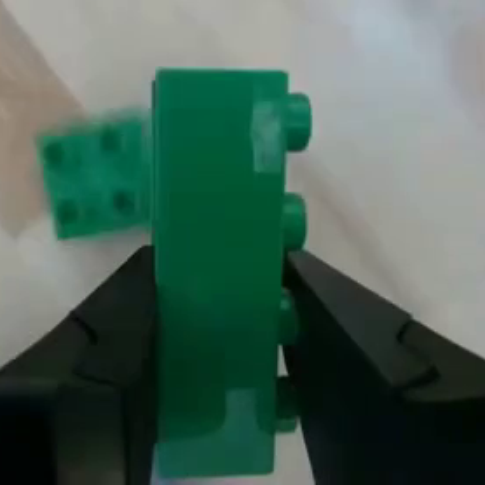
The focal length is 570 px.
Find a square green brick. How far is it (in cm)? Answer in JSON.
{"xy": [93, 154], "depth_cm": 15.8}
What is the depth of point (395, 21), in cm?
14.6
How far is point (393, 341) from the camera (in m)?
0.068
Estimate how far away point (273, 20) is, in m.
0.154
